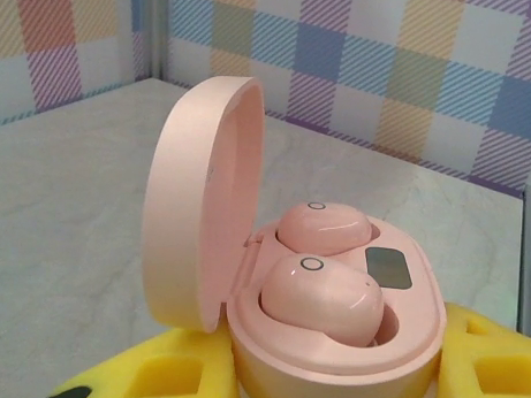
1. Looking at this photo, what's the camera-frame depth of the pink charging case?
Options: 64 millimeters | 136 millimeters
64 millimeters
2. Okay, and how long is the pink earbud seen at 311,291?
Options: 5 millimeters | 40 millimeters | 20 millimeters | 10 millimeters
20 millimeters
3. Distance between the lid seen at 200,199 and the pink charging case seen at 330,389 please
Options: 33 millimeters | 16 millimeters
33 millimeters
